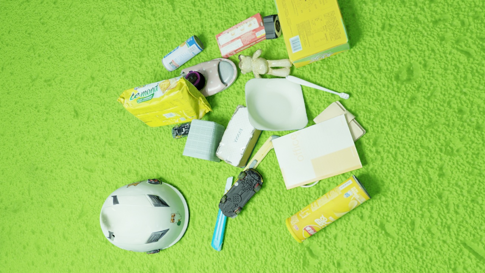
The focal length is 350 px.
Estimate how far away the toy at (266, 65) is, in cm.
99.1
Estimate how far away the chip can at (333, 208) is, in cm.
87.9
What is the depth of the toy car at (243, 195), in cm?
98.3
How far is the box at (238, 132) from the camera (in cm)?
99.5
